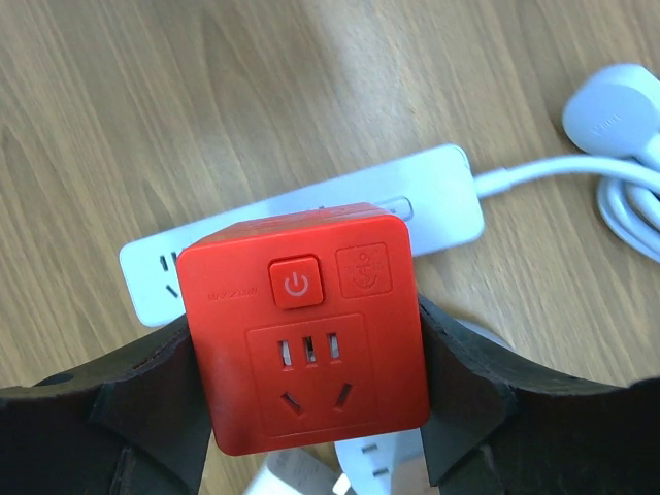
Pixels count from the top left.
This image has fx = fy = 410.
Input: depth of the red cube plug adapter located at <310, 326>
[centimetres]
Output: 10.3 cm.
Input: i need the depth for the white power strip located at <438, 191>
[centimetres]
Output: 17.9 cm.
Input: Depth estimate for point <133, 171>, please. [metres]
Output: 0.226 m.
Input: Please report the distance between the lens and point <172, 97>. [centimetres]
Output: 21.9 cm.
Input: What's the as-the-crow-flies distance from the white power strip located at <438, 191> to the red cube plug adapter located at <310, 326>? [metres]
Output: 0.103 m.
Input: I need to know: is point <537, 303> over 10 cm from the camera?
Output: Yes.
